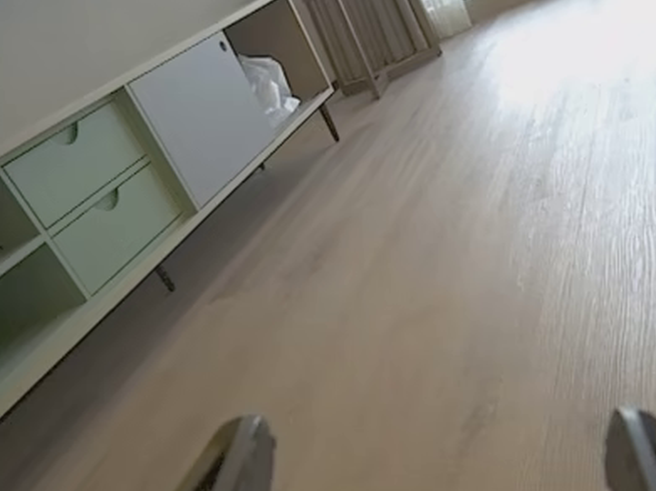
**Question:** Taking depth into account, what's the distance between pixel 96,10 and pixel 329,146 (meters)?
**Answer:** 0.757

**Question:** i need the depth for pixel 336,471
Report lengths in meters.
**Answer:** 1.049

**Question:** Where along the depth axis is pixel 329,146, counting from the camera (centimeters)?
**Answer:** 264.8

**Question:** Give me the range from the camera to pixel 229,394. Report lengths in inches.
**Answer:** 55.5

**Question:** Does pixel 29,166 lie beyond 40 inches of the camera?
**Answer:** yes

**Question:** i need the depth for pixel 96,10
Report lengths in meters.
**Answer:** 2.334

